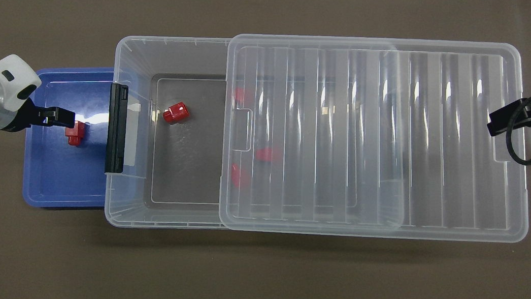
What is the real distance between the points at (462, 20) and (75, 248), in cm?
111.1
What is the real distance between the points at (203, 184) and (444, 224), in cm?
51.8
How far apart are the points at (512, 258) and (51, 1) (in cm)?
130.7
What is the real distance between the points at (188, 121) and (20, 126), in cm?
35.9
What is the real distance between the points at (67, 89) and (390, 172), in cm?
78.1
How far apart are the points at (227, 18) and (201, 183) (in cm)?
42.3
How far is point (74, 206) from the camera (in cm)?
82.4
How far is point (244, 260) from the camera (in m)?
0.822
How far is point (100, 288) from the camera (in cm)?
81.4
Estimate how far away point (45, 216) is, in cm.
83.6
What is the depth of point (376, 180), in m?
0.675
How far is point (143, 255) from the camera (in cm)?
83.1
